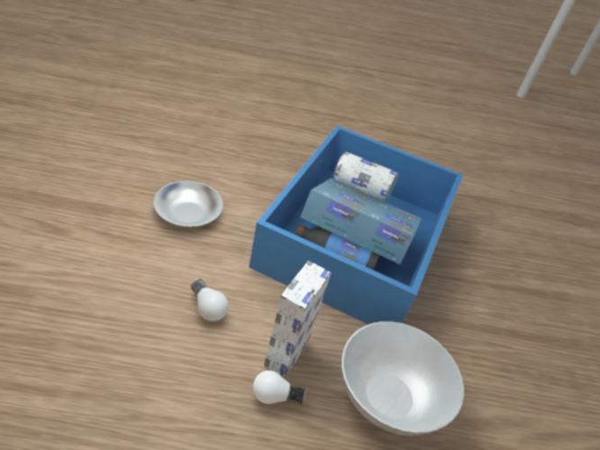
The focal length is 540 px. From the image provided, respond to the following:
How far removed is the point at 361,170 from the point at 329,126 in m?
0.393

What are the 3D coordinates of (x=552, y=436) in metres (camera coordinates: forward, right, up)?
(0.884, 0.407, -0.341)

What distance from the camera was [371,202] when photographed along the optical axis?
3.606ft

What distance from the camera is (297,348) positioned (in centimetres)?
85.2

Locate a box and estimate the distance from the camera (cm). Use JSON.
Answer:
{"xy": [362, 219], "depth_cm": 100.5}

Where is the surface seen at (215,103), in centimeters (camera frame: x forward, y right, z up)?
(144.1, -22.9, 33.0)

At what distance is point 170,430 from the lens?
76.9 centimetres

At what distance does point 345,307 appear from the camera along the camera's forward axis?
980 mm

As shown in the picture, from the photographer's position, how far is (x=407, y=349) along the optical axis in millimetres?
914

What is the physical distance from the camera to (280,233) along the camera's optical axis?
939 mm

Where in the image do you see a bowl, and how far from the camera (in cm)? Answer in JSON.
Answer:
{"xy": [401, 379], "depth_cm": 90.4}

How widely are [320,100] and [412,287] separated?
31.77 inches

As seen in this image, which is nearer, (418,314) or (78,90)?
(418,314)

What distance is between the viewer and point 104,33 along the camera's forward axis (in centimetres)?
162.2

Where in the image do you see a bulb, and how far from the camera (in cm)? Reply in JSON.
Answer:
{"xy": [276, 388], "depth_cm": 80.3}

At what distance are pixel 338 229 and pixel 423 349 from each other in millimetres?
267

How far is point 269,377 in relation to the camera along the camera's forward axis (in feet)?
2.655

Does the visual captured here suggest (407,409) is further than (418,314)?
No

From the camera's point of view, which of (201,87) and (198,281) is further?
(201,87)

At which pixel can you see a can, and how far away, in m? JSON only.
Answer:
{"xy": [365, 176], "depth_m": 1.097}

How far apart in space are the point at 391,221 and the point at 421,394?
313mm
